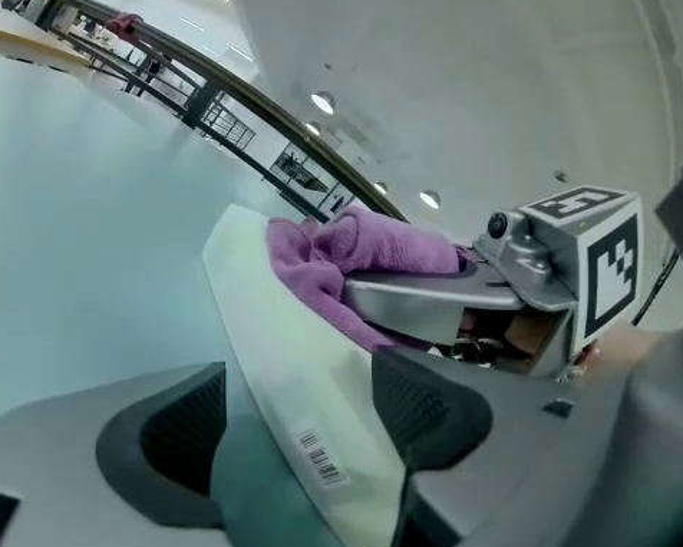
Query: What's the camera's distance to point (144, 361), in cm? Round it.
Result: I'd estimate 8 centimeters.
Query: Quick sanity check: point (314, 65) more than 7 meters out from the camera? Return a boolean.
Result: False
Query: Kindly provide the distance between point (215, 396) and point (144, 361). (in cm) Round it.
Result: Roughly 5 centimeters in a straight line.
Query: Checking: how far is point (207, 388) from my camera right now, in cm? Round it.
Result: Roughly 6 centimeters.
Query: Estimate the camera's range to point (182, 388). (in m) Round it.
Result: About 0.05 meters from the camera.
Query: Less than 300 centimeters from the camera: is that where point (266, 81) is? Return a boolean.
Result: False
